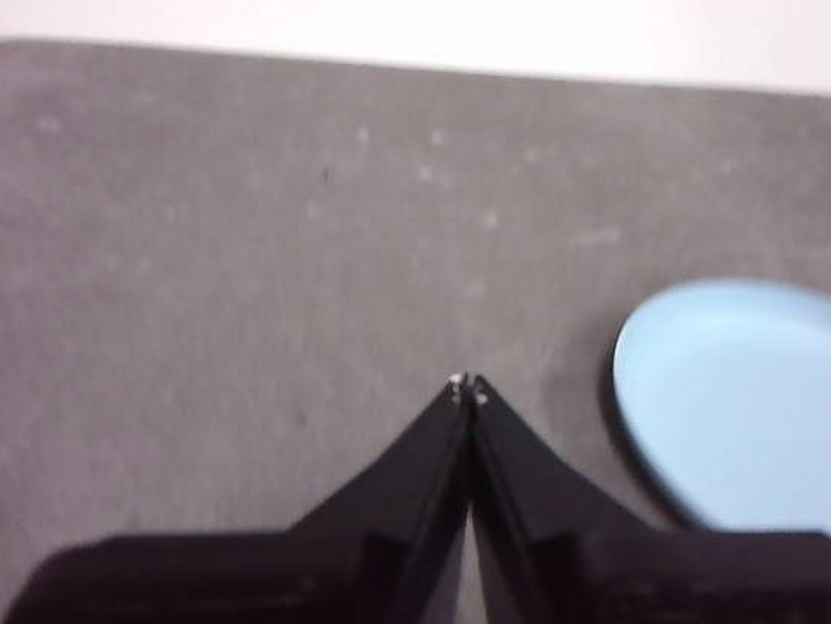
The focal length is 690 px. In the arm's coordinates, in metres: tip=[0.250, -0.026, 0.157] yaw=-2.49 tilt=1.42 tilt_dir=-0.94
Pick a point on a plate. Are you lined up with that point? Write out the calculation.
Plate: at (792, 417)
Spot straight below the gripper: below the image
Gap right in the image ≈ 0.176 m
Gap up in the image ≈ 0.159 m
Image right, in the arm's axes = (cos(yaw), sin(yaw)) = (cos(-2.49), sin(-2.49)) = (-0.795, -0.606)
Image up, in the arm's axes = (-sin(yaw), cos(yaw)) = (0.606, -0.795)
Move = gap right × image right + gap up × image up = 0.176 × (-0.795, -0.606) + 0.159 × (0.606, -0.795) = (-0.044, -0.233) m
New position = tip + move = (0.250, -0.026) + (-0.044, -0.233) = (0.206, -0.259) m
Length of the move = √((-0.044)² + (-0.233)²) = 0.237 m
Lined up (within 0.02 m)? 0.237 ≥ 0.02, so no
